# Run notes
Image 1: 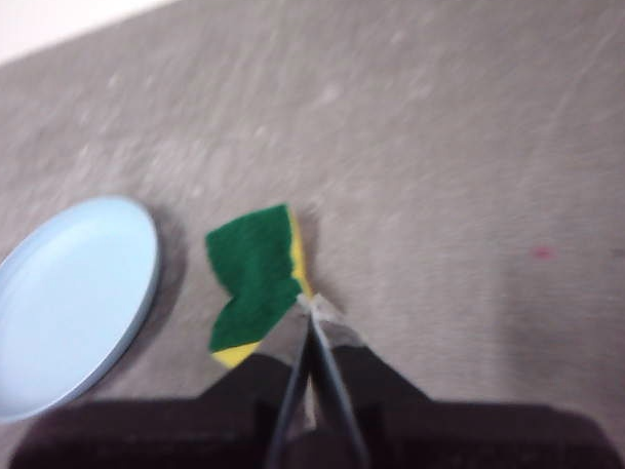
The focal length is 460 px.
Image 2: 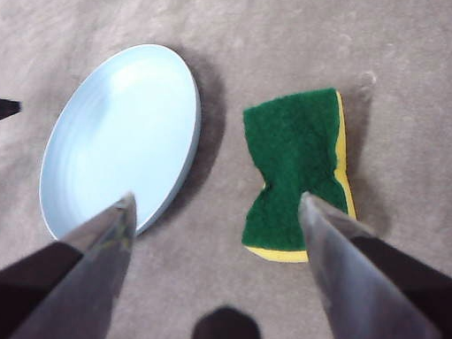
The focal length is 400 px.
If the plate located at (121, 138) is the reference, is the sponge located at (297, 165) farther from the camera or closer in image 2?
Closer.
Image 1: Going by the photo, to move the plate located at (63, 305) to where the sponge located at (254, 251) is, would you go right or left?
Right.
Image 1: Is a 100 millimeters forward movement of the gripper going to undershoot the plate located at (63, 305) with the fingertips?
Yes.
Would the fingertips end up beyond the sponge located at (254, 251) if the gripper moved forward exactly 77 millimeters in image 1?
No.
